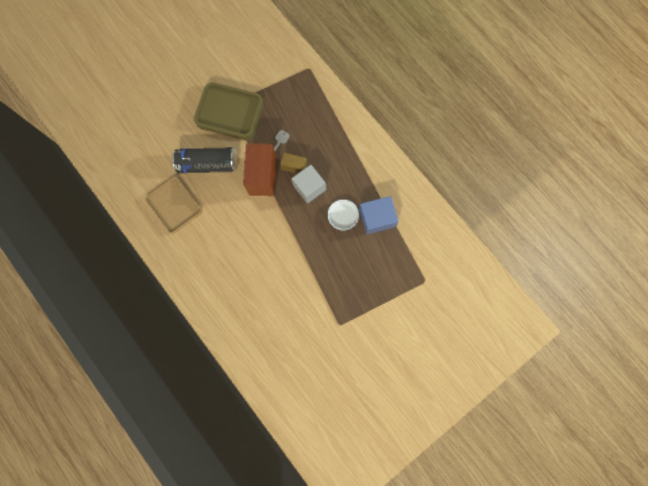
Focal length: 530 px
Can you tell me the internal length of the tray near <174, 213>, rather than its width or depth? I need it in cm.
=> 10.0 cm.
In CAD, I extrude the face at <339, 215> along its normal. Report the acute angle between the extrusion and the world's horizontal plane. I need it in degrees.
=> 88°.
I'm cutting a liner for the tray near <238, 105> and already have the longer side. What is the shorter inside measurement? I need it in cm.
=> 9.7 cm.
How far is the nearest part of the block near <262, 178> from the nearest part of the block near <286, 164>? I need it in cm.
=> 1.3 cm.
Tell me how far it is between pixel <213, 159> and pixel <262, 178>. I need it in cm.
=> 12.5 cm.
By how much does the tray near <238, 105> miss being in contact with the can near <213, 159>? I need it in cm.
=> 3.3 cm.
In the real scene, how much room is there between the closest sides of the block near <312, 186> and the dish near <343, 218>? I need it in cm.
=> 3.8 cm.
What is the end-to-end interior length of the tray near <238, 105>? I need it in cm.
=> 12.4 cm.
